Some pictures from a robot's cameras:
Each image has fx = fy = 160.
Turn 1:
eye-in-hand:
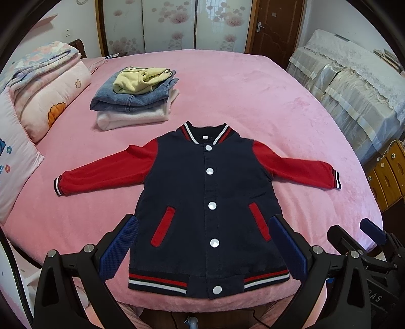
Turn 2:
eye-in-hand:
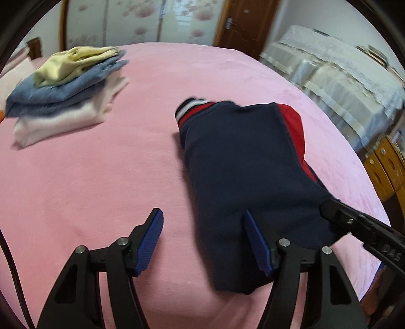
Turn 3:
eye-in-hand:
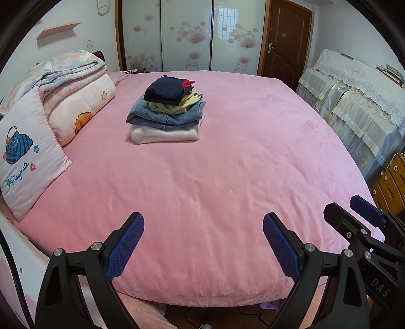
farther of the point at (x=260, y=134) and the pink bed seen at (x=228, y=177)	the point at (x=260, y=134)
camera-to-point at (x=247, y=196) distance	16 inches
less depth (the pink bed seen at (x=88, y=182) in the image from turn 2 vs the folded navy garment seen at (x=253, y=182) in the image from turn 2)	the folded navy garment
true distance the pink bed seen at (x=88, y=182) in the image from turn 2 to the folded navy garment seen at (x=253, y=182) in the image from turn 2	7 inches
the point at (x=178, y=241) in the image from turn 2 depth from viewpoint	6 inches
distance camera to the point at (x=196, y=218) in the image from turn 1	12 inches
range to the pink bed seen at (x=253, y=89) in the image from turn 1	26 inches
